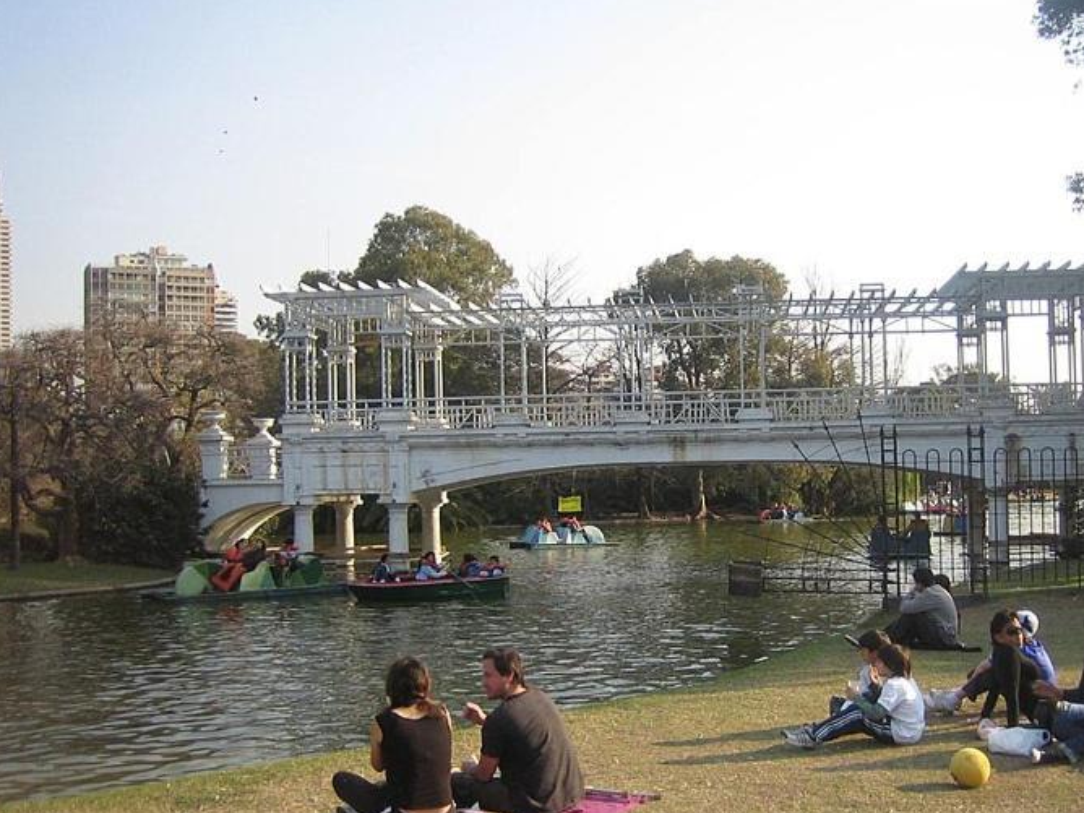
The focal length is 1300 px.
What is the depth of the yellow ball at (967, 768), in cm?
902.3
